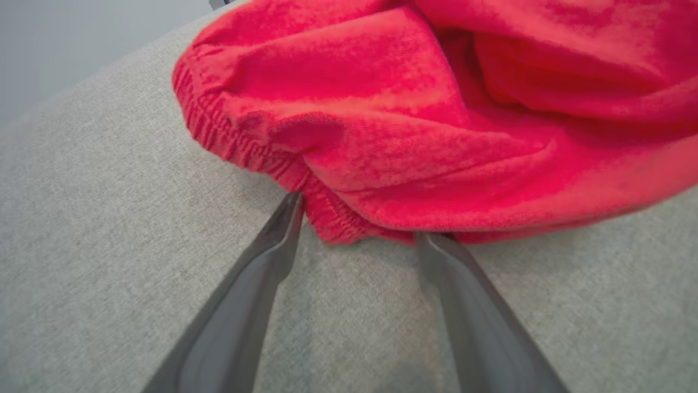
Could you estimate how far the garment @ (437, 109) is from the camera? (in millimeters) Answer in JSON.
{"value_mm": 87}
Find the distance between pixel (339, 15) and the garment @ (437, 109). (in millimeters) Answer in JSON.
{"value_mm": 53}
I need to know which of pixel (145, 39) and pixel (426, 216) is farther from the camera. Answer in JSON.
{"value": "pixel (145, 39)"}
Who's farther from the camera here, pixel (104, 153) or pixel (391, 316)? Answer in JSON.
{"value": "pixel (104, 153)"}
